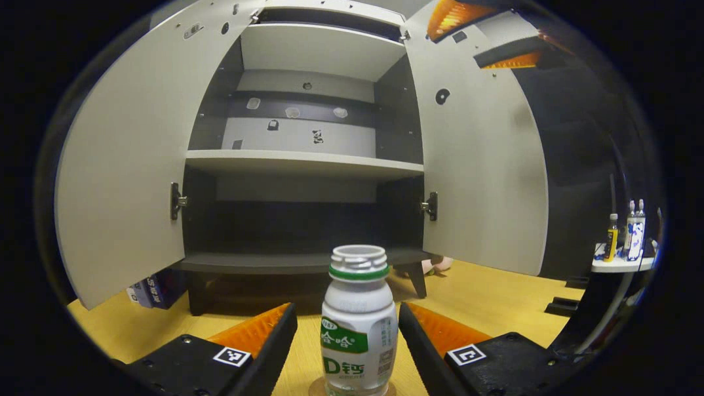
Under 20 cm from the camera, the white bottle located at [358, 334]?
Yes.
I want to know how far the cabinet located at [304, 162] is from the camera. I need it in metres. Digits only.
0.359
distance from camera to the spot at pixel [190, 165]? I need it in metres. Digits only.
0.310
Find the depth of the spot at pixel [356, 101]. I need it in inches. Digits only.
26.5
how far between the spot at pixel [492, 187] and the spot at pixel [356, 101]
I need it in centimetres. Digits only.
58.4
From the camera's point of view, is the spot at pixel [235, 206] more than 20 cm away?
Yes.
